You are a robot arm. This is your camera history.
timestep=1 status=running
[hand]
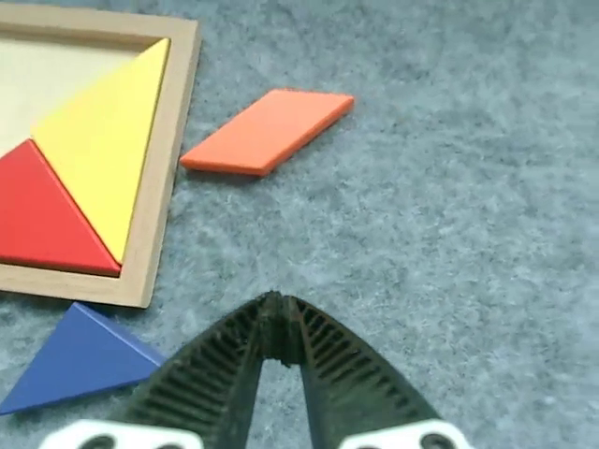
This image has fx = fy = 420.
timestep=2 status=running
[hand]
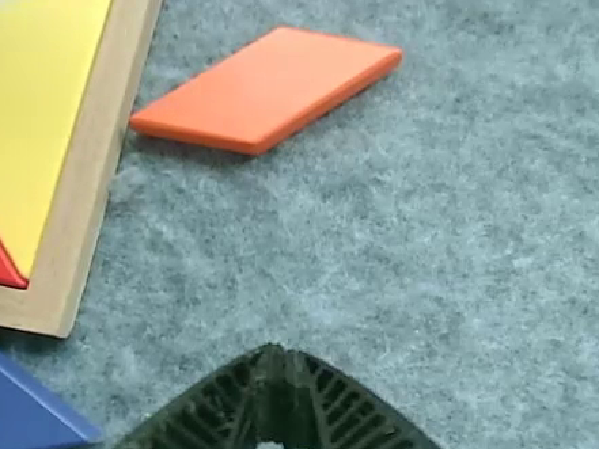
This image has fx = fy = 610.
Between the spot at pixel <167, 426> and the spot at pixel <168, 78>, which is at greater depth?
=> spot at pixel <168, 78>
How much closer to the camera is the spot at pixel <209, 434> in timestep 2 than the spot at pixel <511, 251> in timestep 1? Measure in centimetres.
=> 6.9
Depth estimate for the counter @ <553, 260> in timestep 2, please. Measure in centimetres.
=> 16.1
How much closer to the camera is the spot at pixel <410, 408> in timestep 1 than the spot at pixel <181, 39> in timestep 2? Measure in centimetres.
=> 9.6
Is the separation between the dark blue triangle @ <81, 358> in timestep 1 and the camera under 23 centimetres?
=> yes
